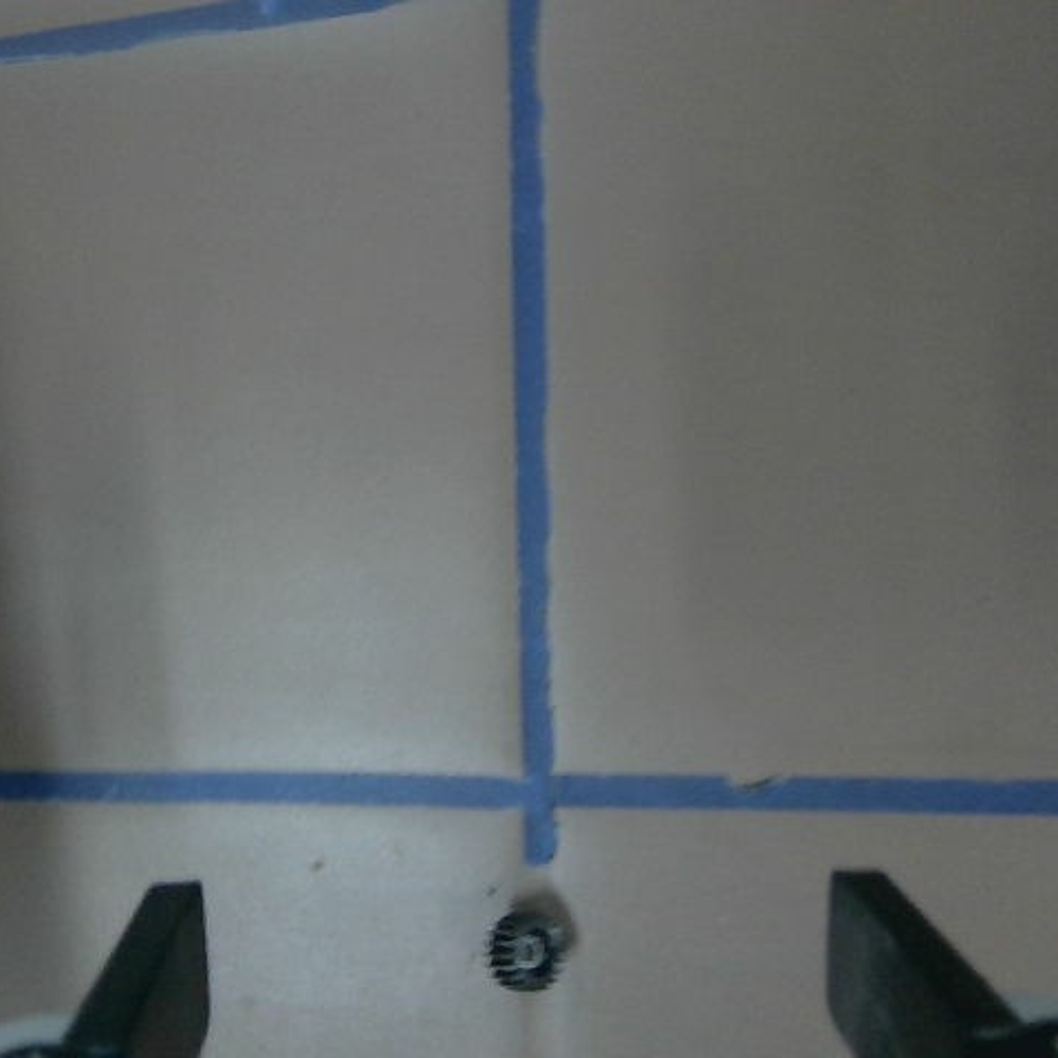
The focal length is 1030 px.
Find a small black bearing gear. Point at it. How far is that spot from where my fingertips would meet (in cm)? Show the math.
Where the fingertips would meet: pixel (509, 898), depth ≈ 16.0 cm
Small black bearing gear: pixel (525, 942), depth ≈ 30.8 cm
Ahead = object depth - fingertip depth = 30.8 - 16.0 = 14.8 cm
Right of the fingertips ≈ 1.6 cm
Down from the fingertips ≈ 6.6 cm
Straight-line distance = √(ahead² + right² + down²) = √(14.8² + 1.6² + 6.6²) = 16.3 cm
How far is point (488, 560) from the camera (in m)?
0.307
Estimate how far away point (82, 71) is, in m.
0.326
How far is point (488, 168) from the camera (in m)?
0.301
